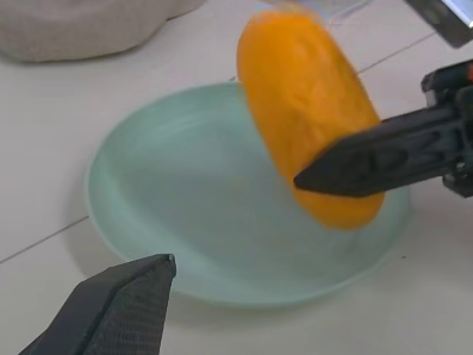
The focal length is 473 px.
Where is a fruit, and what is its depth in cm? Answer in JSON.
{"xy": [311, 114], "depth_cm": 20.1}
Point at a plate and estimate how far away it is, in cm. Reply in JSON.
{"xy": [175, 211], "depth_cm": 26.6}
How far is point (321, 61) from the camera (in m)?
0.203
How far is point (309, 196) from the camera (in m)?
0.226
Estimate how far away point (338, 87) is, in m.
0.205
